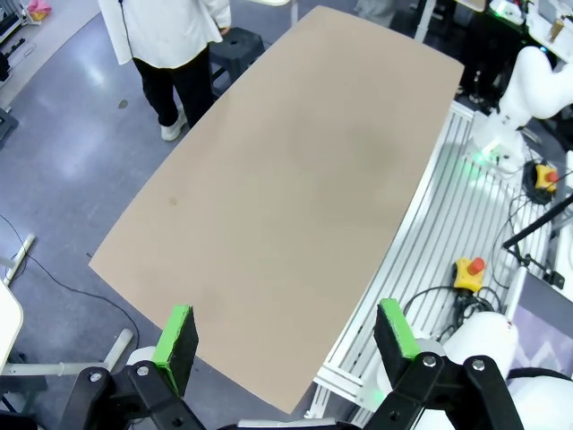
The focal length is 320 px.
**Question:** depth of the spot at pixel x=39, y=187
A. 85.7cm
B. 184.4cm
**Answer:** B

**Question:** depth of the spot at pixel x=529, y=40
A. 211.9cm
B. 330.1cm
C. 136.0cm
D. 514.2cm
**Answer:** C

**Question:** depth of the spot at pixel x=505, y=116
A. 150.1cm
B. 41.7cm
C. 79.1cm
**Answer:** C

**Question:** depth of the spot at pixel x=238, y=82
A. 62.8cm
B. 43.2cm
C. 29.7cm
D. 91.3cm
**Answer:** D

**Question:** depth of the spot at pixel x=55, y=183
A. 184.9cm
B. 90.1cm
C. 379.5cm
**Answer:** A

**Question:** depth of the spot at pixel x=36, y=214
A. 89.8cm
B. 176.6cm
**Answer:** B

